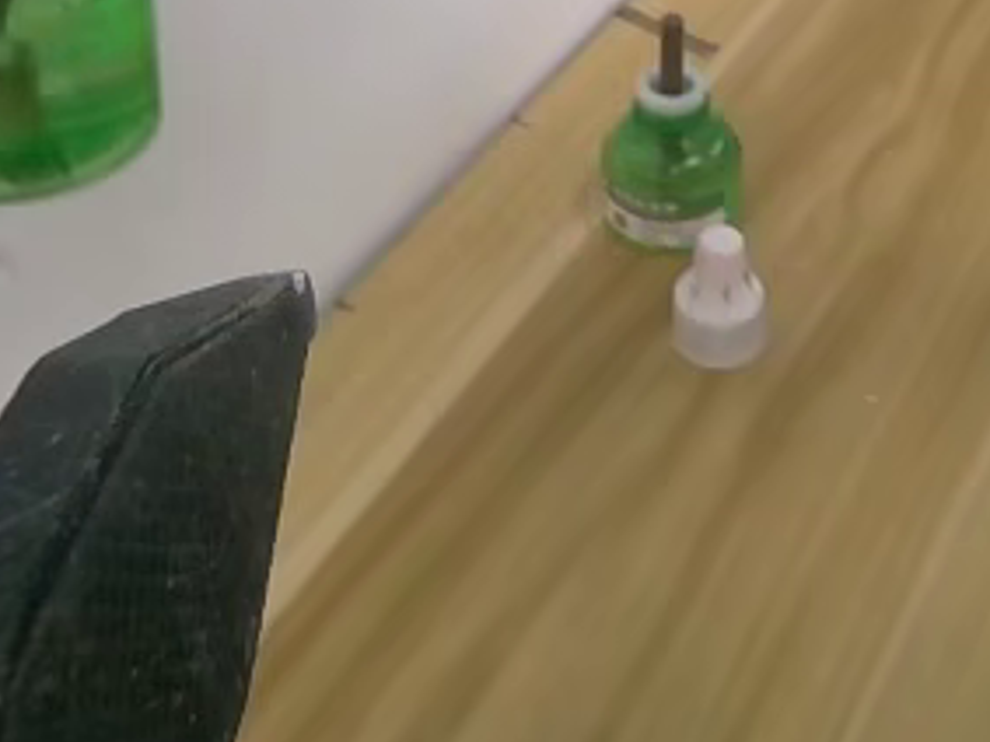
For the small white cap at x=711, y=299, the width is 26 millimetres.
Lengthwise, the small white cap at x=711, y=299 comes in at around 42 millimetres.
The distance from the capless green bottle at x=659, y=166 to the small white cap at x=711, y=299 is 51 millimetres.
